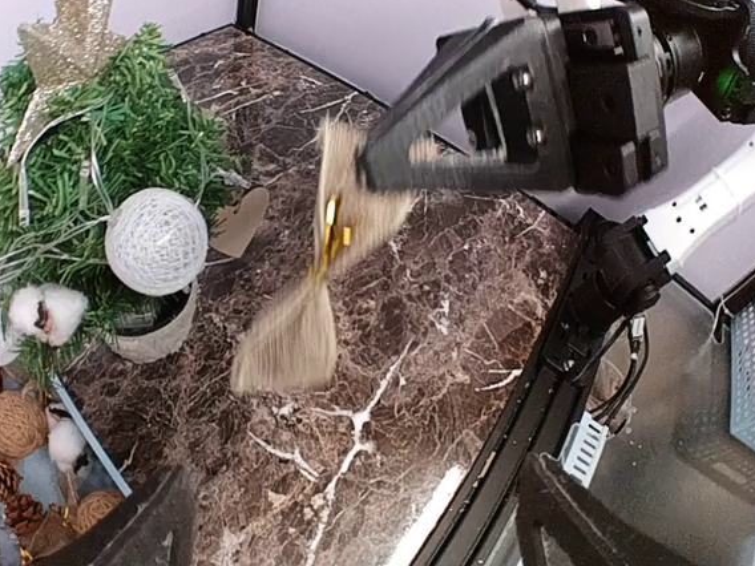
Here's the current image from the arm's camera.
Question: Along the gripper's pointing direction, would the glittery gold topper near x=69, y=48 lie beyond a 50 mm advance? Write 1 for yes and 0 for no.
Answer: 1

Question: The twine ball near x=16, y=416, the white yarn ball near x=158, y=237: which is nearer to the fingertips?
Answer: the white yarn ball

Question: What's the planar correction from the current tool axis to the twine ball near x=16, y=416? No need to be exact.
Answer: left 256 mm, then down 140 mm

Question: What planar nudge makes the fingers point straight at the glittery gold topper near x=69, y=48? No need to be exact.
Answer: left 121 mm, then up 101 mm

